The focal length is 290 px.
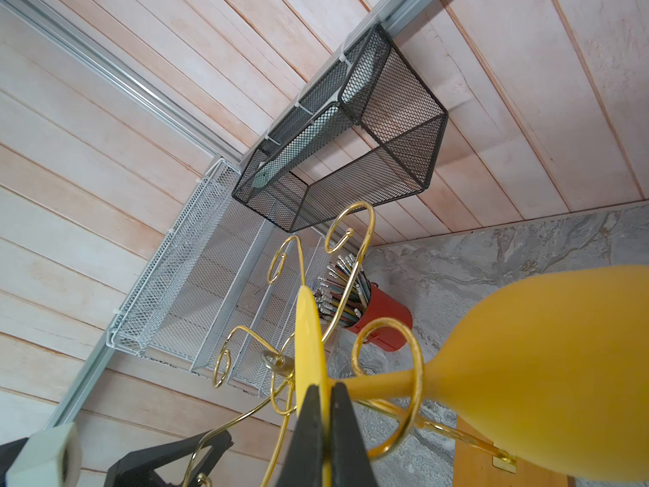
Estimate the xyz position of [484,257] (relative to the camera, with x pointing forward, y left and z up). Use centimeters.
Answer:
(50.1, -27.8, -2.3)

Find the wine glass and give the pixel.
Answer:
(581, 375)

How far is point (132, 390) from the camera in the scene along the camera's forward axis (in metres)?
0.54

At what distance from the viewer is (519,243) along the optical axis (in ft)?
1.52

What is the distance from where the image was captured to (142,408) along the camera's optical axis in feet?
1.80

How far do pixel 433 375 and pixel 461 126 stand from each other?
1.276ft

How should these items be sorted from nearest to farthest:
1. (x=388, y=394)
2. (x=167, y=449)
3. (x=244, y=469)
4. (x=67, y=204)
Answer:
(x=388, y=394) → (x=167, y=449) → (x=67, y=204) → (x=244, y=469)

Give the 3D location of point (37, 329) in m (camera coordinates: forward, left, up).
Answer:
(0.482, 0.474, -0.133)

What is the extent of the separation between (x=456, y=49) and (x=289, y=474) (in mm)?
401

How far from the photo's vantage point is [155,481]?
0.768ft

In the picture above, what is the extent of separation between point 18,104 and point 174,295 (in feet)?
1.34

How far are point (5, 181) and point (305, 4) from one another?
1.806 feet

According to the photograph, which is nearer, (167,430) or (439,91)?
(439,91)

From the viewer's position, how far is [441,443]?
1.381 ft

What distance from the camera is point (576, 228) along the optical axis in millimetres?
408

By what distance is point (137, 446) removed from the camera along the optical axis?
21.24 inches

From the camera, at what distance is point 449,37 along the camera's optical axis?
1.049ft

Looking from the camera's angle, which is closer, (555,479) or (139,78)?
(555,479)
